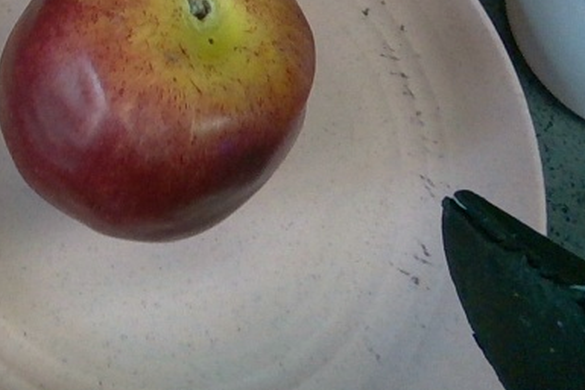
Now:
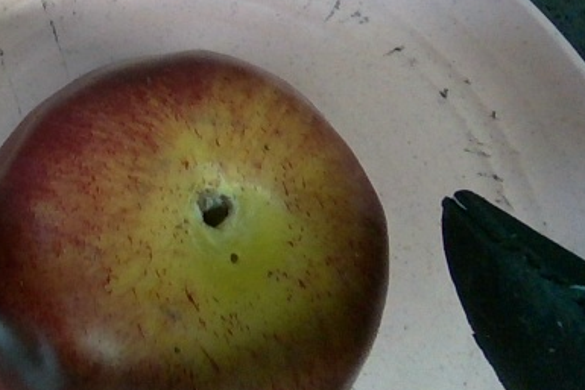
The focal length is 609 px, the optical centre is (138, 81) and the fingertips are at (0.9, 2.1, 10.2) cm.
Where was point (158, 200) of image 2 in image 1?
out of view
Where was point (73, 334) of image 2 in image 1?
[105, 71]
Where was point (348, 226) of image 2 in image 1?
[287, 26]
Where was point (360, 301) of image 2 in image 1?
[294, 70]
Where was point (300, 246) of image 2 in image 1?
[255, 33]
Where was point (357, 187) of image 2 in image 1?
[293, 8]
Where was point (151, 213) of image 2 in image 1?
out of view
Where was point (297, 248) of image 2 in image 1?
[253, 34]
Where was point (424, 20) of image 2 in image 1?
out of view
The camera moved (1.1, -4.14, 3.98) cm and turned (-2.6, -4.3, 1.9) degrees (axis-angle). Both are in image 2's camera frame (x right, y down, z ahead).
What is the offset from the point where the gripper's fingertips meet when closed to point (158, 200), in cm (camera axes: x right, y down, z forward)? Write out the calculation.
In image 1: out of view, so can't triangulate
Depth ≈ 8.8 cm
Right of the camera = (x − centre x) × depth / focal length = (158 − 138) × 8.8 / 609 = 0.3 cm
Down from the camera = (y − centre y) × depth / focal length = (200 − 81) × 8.8 / 609 = 1.7 cm
From the fingertips = (right, down, depth) − fingertips = (0.3, 1.7, 8.8) − (0.9, 2.1, 10.2) = (-0.6, -0.4, -1.4) cm
If I closed now, would that point be between the fingertips? maybe
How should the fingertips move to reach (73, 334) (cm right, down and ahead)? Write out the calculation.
In image 1: (105, 71)
Lens distortion: small
Without the rotation = (105, 71) rotated by (2.6, 4.3, -1.9) degrees = (150, 44)
Disparity in y = 44 − 334 = -290 px
Pixels from centre = 44 − 81 = -37 px
Depth = (focal length × move down − pixels from centre × move ahead) / disparity = (609 × (-4.14) − (-37) × 3.98) / (-290) = (-2521.26 − (-147.26)) / (-290) = -2374 / (-290) = 8.2 cm
Right of the camera = (x − centre x) × depth / focal length = (73 − 138) × 8.2 / 609 = -0.9 cm
Down from the camera = (y − centre y) × depth / focal length = (334 − 81) × 8.2 / 609 = 3.4 cm
From the fingertips = (right, down, depth) − fingertips = (-0.9, 3.4, 8.2) − (0.9, 2.1, 10.2) = (-1.8, 1.3, -2.0) cm
If I closed now, would that point be between the fingertips? yes
